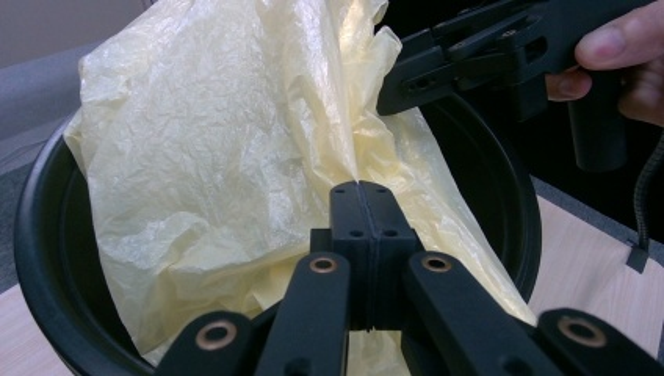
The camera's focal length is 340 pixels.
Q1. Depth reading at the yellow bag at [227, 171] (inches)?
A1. approx. 5.5 in

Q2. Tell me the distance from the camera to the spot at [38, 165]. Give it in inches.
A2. approx. 6.6 in

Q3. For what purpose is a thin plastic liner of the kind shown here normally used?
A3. Lining a bin to hold rubbish

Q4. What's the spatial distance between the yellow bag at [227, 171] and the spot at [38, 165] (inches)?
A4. approx. 4.2 in

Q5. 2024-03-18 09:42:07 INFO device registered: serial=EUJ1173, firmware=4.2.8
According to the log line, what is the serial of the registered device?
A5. EUJ1173

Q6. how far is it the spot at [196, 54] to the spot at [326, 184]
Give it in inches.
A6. approx. 3.6 in

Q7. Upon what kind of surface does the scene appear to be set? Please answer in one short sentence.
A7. The scene is set on a light, wood-toned surface.

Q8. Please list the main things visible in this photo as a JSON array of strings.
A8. ["black round bin", "pale yellow plastic bag", "black gripper in the foreground", "second black gripper", "human hand", "black cable"]

